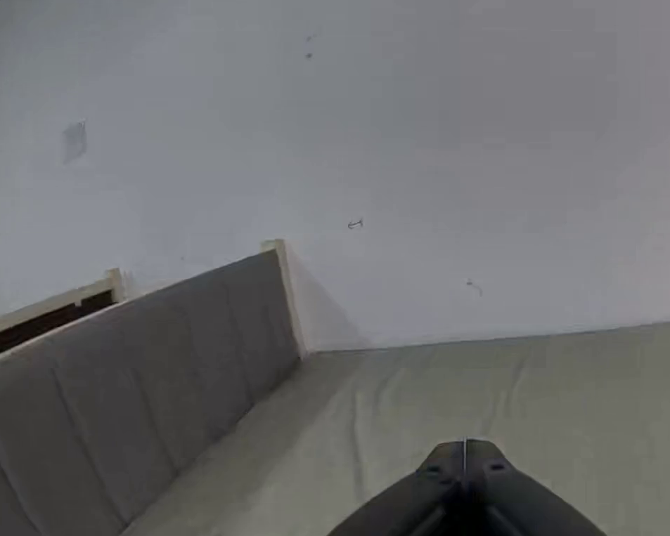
Which of these two is further from the camera: point column 422, row 411, point column 420, row 369?
Answer:
Point column 420, row 369.
What's the as-the-crow-flies distance from point column 420, row 369 to point column 117, row 230, in mm?
Answer:
1343 millimeters.
For point column 616, row 527 and point column 117, row 230, which is farther from the camera?
Answer:
Point column 117, row 230.
depth from camera for point column 165, row 198
Use mm.
Answer:
1443 millimeters.
Has point column 473, row 284 got more than 2600 millimeters of space between it and the camera? Yes or no?
Answer:
No.
Compute the norm of the vector from point column 473, row 284 to point column 539, row 473. Use mm.
Answer:
652 millimeters.
I want to know how far point column 165, row 198 is from point column 616, row 527. Use mm.
Answer:
1585 millimeters.
